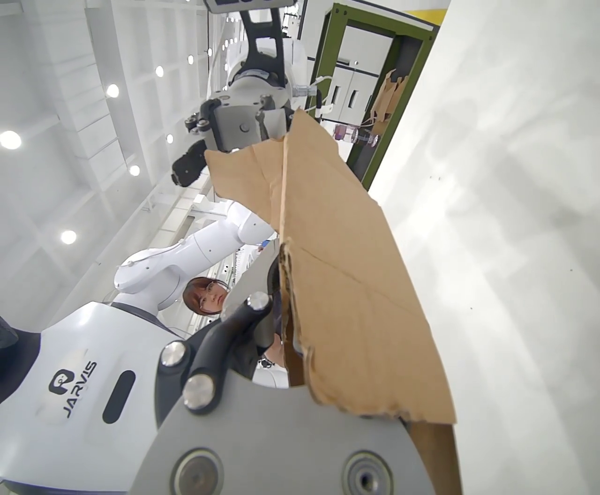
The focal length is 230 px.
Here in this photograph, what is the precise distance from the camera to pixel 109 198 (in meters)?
4.32

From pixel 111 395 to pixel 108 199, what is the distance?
17.575 feet

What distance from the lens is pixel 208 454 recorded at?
47mm

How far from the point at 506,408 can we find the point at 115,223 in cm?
580.9

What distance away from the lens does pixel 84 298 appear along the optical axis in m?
3.79

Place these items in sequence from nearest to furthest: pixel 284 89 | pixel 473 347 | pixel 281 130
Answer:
pixel 281 130 < pixel 284 89 < pixel 473 347

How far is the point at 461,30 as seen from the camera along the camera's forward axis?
31.9 centimetres

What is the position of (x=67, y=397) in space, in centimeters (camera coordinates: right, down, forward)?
(-30.0, 21.8, 26.1)

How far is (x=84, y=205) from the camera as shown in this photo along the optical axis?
3.91m

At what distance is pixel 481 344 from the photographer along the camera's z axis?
0.791 ft

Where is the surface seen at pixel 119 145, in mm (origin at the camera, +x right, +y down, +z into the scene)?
(-3598, -1822, 4436)

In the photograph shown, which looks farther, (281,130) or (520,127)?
(520,127)

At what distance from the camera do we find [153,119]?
484.4 centimetres

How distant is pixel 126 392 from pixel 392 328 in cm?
41.3

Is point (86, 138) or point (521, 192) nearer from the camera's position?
point (521, 192)

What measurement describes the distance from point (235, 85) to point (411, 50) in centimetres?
80.4

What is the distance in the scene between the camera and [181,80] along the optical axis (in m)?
5.36

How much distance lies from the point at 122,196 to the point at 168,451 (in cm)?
582.1

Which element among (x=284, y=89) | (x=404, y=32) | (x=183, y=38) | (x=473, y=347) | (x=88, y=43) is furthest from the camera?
(x=183, y=38)

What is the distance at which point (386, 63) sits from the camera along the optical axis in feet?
2.68

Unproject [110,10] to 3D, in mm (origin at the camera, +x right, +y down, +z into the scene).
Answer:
(-2915, -3558, 3138)

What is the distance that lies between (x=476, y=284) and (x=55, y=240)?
5.32 metres

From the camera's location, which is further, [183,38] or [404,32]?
[183,38]
